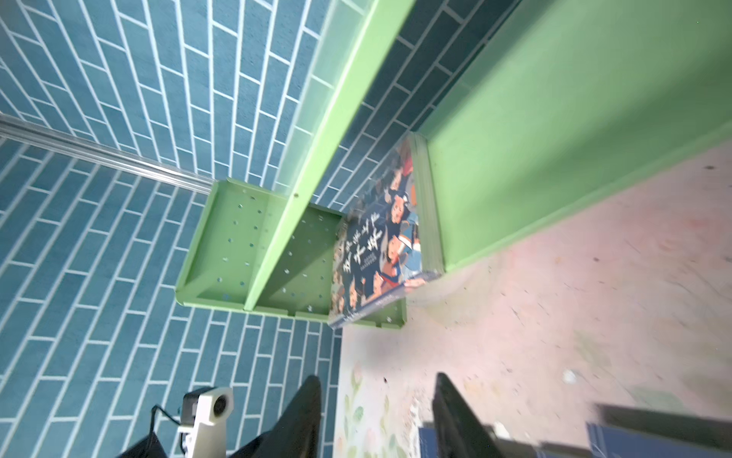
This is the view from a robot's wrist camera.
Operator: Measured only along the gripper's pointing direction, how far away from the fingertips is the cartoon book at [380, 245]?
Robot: roughly 8.3 in
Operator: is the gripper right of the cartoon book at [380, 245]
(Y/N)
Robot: N
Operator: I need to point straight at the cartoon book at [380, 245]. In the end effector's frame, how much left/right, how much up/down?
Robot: right by 0.5 in, then down by 2.3 in
